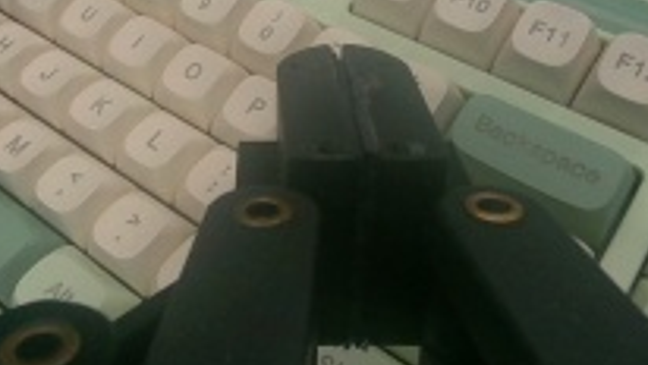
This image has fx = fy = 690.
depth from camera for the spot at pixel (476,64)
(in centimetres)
Estimated at 15.5 centimetres.
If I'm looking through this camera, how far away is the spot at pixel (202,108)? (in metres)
0.156 metres.
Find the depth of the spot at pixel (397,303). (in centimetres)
The depth is 8.4 centimetres.
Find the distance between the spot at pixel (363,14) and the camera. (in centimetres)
Maybe 16.6 centimetres.
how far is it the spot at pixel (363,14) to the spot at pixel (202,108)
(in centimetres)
Around 4.6 centimetres.
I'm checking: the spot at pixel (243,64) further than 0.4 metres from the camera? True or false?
False.
